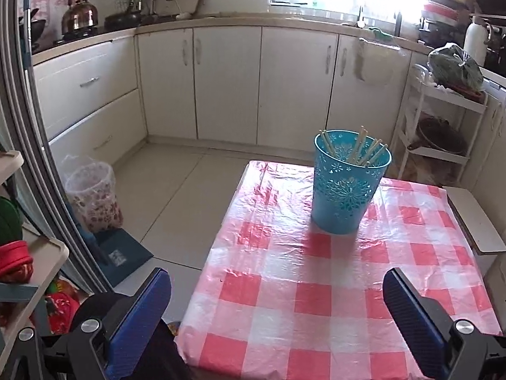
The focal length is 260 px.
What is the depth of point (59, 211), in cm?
45.2
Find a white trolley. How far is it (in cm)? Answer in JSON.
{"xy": [453, 97], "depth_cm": 86.5}
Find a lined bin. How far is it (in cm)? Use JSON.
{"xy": [93, 192], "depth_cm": 81.9}
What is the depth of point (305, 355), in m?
0.293
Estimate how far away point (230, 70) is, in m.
1.237
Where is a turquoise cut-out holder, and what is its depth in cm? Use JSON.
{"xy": [344, 188], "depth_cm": 41.2}
